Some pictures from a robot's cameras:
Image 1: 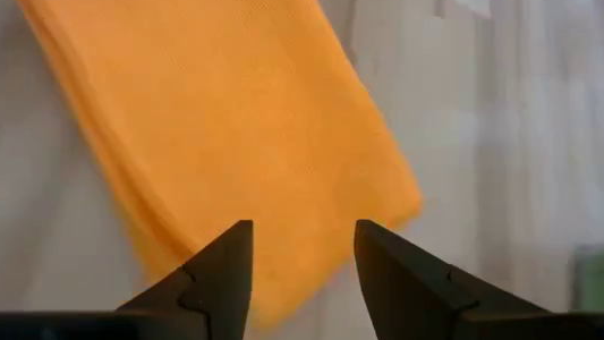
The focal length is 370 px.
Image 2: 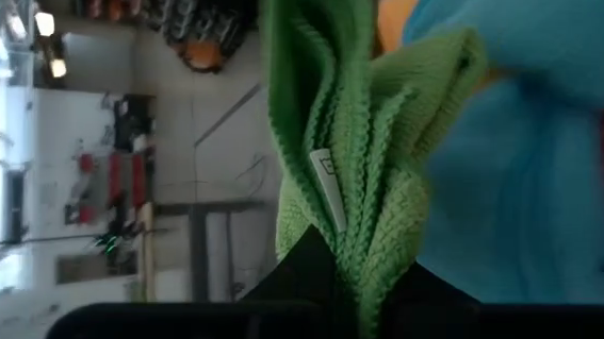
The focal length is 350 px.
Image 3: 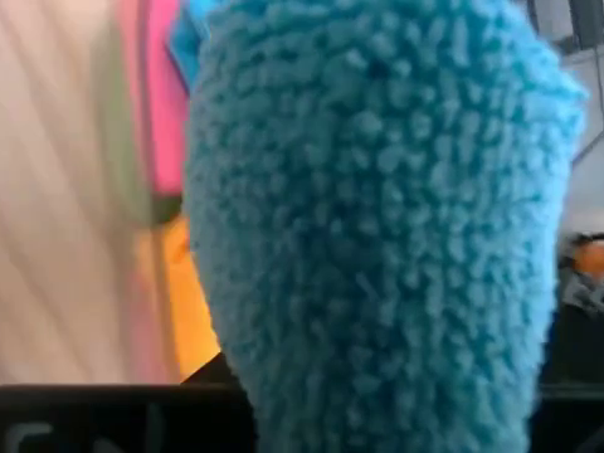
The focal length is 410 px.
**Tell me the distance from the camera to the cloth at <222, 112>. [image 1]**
17.3 centimeters

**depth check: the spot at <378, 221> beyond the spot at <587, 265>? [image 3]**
No

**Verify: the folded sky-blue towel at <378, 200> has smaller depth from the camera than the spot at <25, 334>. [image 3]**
Yes

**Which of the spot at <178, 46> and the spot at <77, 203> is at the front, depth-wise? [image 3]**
The spot at <77, 203>

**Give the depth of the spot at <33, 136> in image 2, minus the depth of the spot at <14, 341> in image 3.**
300.8 centimeters

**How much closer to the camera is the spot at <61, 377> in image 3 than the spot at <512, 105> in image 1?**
11.3 centimeters

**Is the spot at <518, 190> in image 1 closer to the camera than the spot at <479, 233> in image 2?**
No

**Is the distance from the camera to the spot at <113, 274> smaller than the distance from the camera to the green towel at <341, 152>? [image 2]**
No

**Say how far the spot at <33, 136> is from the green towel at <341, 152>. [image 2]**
396.5 centimeters

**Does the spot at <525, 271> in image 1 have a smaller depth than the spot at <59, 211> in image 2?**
Yes

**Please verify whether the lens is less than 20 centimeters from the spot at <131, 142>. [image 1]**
Yes

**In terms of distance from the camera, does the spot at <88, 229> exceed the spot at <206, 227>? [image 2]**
Yes

